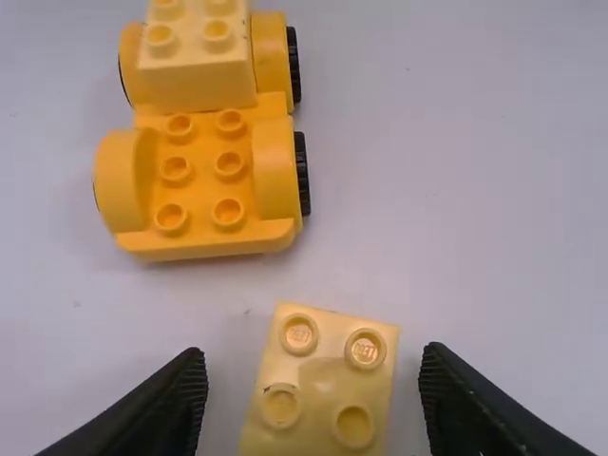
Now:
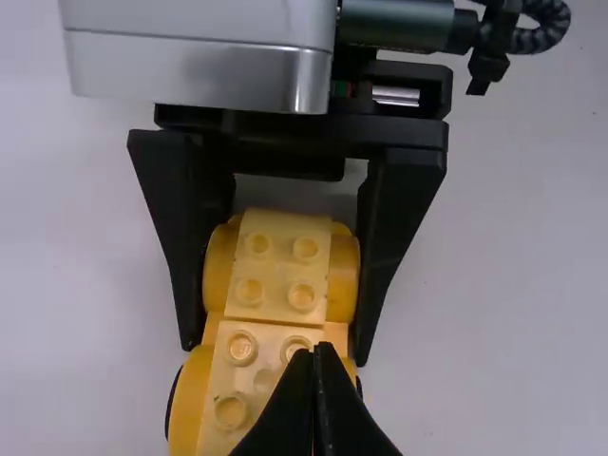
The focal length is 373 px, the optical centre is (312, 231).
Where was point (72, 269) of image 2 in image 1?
[33, 117]
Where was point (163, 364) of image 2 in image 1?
hidden
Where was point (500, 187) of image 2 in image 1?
out of view
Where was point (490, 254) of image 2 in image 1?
[477, 38]
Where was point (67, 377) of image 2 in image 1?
[45, 208]
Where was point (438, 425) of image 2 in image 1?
[444, 190]
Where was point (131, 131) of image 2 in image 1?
moved
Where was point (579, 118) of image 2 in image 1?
out of view
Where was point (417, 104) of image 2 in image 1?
out of view
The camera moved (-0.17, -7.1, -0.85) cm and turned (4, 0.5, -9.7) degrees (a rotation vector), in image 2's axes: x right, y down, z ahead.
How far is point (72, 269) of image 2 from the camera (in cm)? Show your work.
Match in image 1: (33, 117)
Lens distortion: small
Corrected for the turn = (33, 117) rotated by (-4, -0.5, 9.7) degrees = (55, 100)
Parallax in y = 100 - 269 = -169 px
Pixels from centre = 100 - 231 = -131 px
Depth = (focal length * move down - pixels from centre * move ahead) / parallax = (373 * (-7.1) - (-131) * (-0.85)) / (-169) = (-2648.3 - 111.35) / (-169) = -2759.65 / (-169) = 16.3 cm
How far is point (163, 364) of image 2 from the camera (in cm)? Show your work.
Match in image 1: hidden, so can't triangulate
Estimated depth: about 14.5 cm
